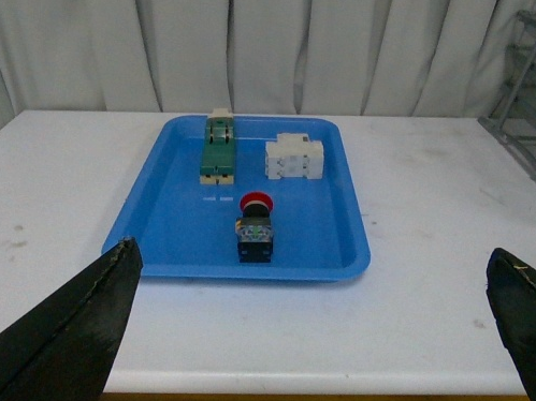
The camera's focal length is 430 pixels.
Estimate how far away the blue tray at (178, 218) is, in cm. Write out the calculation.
Actual span ≈ 26.7 cm
Opposite edges: (129, 194), (356, 200)
Apparent span = √((356 − 129)² + (200 − 194)²) = 227 px
Depth = focal length × actual span ÷ apparent span = 430 × 26.7 ÷ 227 = 50.6 cm
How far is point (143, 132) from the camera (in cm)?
71.0
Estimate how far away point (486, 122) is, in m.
0.737
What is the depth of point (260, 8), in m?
0.630
